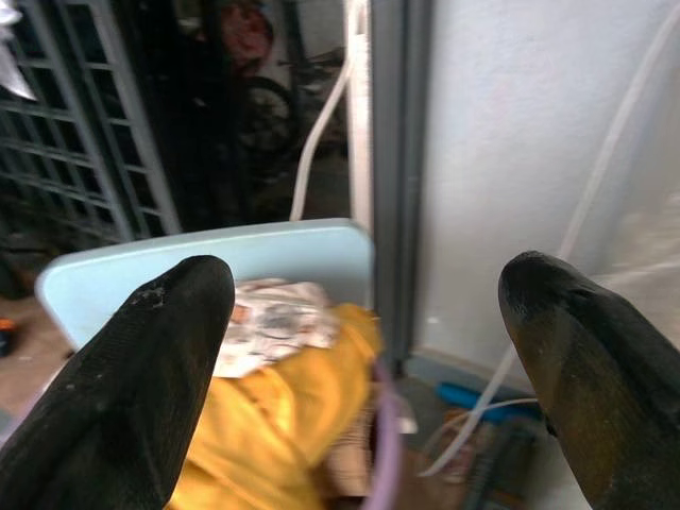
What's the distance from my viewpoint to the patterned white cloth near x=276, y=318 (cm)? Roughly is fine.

31 centimeters

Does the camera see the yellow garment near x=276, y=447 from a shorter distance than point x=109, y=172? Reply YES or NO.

YES

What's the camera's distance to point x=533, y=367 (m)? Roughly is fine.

0.09 meters

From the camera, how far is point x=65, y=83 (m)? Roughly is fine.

1.04 meters

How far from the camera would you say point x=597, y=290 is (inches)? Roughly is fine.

3 inches

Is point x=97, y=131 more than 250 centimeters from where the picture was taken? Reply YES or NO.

NO

